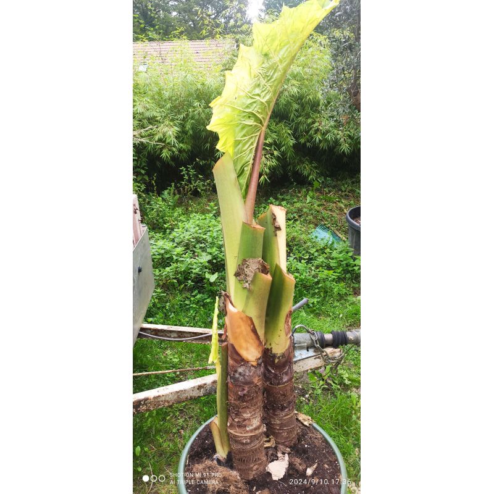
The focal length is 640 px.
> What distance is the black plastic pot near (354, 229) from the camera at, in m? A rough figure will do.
The camera is 4.02 m from the black plastic pot near (354, 229).
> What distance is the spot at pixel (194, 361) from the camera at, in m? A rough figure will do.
The camera is 4.50 m from the spot at pixel (194, 361).
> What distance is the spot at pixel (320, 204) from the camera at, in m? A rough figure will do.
The camera is 4.14 m from the spot at pixel (320, 204).
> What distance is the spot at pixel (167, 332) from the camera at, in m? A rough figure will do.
The camera is 4.39 m from the spot at pixel (167, 332).
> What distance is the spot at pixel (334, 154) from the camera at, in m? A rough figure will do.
The camera is 3.97 m from the spot at pixel (334, 154).
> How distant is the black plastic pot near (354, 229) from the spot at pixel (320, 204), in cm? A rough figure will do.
Estimated: 29 cm.
